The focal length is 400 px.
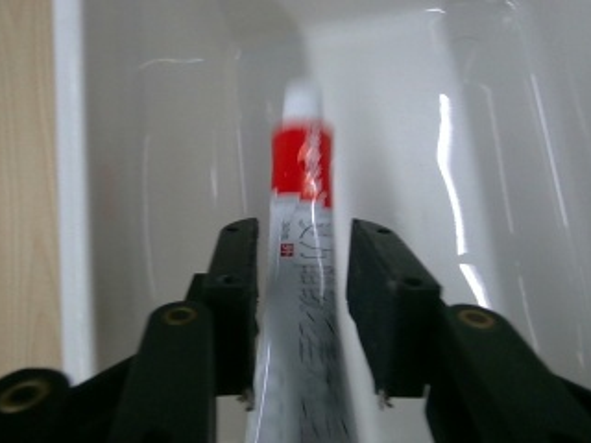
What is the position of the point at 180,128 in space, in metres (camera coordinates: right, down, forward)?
(-0.065, -0.052, 0.219)

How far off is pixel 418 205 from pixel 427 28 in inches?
3.68

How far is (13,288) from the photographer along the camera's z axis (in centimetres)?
21.5

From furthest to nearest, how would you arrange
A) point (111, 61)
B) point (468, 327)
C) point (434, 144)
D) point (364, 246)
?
point (111, 61), point (434, 144), point (364, 246), point (468, 327)

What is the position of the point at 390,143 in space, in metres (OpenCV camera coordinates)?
(0.048, -0.040, 0.207)

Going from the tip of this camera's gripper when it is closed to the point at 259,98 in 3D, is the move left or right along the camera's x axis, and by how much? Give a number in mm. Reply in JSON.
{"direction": "left", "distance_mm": 19}

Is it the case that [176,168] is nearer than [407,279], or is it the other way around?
[407,279]

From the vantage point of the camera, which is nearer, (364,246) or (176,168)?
(364,246)

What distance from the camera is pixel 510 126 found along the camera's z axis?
0.670ft

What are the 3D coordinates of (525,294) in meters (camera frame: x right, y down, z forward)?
(0.106, 0.034, 0.195)

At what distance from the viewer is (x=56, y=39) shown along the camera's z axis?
0.232m

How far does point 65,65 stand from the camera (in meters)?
0.229

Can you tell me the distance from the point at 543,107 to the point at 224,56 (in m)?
0.166

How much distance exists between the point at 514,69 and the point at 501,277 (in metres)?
0.104

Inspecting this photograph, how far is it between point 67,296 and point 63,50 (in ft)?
0.482

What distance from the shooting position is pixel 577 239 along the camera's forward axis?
196 mm

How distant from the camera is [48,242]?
0.710 feet

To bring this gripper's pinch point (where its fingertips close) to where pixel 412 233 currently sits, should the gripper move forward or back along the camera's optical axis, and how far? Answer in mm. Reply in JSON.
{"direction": "forward", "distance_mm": 89}

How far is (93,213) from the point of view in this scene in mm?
217

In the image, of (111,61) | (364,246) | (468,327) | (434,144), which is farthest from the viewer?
(111,61)

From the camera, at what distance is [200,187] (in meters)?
0.214

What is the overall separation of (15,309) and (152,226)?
0.093 metres

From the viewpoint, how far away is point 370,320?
8.6 centimetres

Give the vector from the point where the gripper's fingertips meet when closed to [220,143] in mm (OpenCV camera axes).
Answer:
(-41, -51, 104)

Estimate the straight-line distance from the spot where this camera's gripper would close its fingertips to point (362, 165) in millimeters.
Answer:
107

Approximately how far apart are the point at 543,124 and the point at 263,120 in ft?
0.452

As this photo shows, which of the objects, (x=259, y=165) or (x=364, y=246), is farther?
(x=259, y=165)
